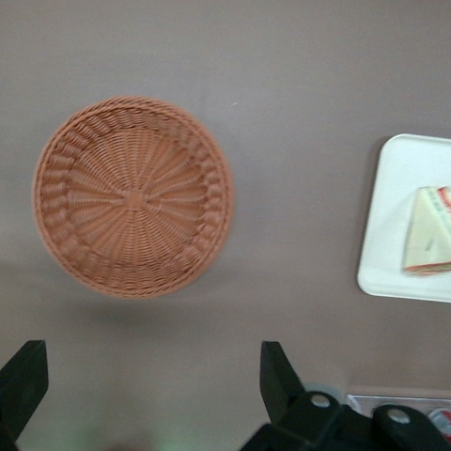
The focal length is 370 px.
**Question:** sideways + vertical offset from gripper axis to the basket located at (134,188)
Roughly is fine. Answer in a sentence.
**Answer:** The sideways and vertical offset from the gripper's axis to the basket located at (134,188) is 6 cm to the left and 5 cm up.

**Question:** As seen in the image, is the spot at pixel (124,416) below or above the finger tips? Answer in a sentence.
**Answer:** In the image, the spot at pixel (124,416) is below the finger tips.

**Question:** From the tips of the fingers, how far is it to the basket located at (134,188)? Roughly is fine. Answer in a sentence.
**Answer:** From the fingertips, the distance to the basket comes to 43 cm.

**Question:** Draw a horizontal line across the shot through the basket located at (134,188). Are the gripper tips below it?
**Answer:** Yes.

